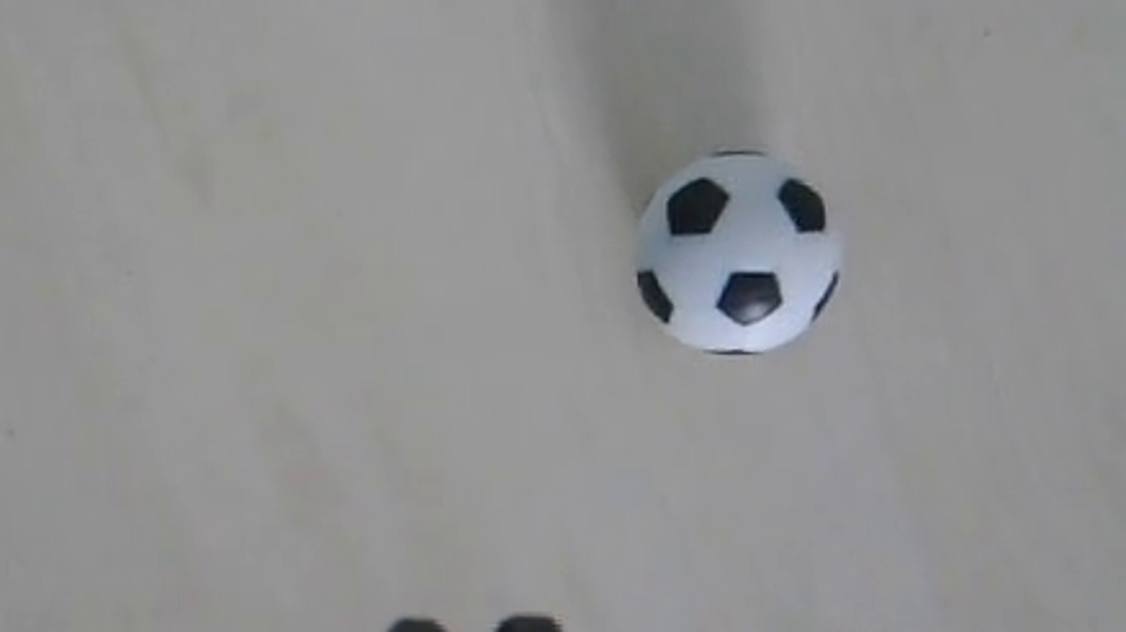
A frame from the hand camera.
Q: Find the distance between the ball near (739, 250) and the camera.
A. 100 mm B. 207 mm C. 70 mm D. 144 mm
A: B
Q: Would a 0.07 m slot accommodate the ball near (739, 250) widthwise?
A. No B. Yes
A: B
